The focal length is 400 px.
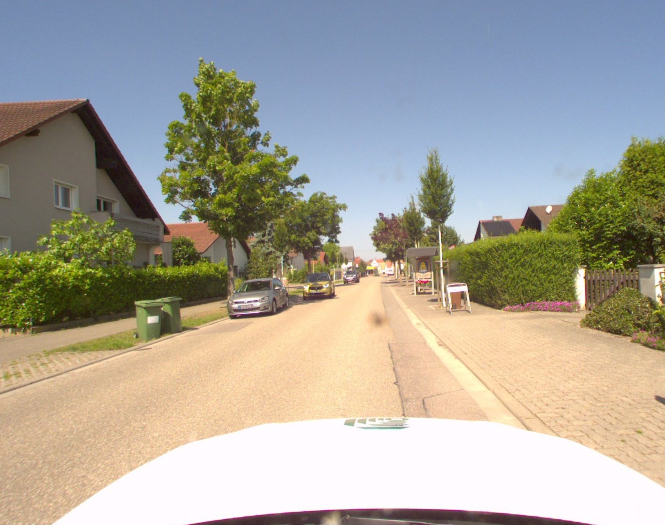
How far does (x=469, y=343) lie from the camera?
758cm

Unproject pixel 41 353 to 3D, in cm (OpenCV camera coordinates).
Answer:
(-657, 207, 979)

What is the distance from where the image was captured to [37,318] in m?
13.5

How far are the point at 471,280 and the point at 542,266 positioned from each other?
396cm

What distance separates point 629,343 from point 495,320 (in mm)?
4101

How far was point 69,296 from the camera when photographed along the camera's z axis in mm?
14571

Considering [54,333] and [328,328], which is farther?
[54,333]

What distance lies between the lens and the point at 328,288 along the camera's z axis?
23.1 metres

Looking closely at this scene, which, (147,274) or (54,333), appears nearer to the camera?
(54,333)

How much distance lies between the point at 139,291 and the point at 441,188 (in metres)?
13.9

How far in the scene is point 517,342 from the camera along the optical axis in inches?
288

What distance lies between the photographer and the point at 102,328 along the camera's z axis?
14209 millimetres

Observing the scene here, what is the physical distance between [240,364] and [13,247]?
48.4 feet

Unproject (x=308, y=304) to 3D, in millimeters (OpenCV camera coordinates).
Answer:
(-1088, 2050, 19879)

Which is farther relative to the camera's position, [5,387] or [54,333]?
[54,333]

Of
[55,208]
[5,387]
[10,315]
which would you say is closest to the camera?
[5,387]

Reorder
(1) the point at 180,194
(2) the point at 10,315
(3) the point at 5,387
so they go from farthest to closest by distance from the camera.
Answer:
1. (1) the point at 180,194
2. (2) the point at 10,315
3. (3) the point at 5,387

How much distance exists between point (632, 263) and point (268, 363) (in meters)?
13.8

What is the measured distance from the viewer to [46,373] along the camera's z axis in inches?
302

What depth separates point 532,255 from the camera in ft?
39.7

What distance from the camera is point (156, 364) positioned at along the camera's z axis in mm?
7569

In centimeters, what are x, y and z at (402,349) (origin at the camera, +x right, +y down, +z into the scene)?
(138, 165, 750)

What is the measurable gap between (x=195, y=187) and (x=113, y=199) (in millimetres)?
8458
